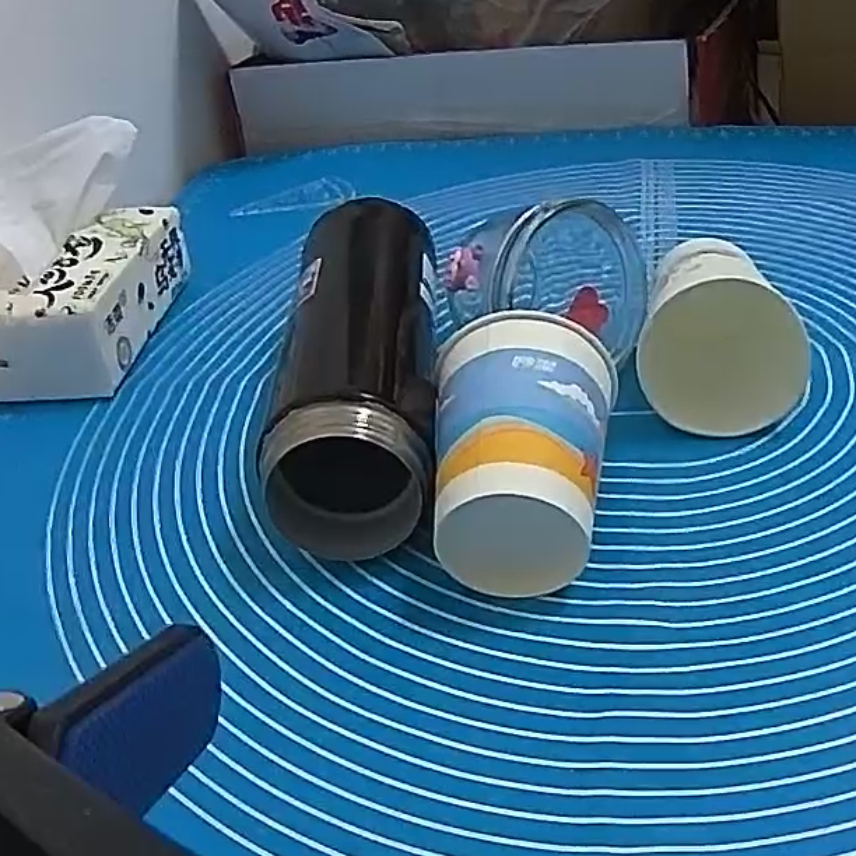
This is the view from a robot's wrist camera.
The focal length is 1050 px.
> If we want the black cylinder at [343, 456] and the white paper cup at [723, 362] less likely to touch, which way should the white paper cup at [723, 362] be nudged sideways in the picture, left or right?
right
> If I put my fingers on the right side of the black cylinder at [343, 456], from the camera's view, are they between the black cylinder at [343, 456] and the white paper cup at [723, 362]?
yes
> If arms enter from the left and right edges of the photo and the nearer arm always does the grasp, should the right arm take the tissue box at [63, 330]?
no
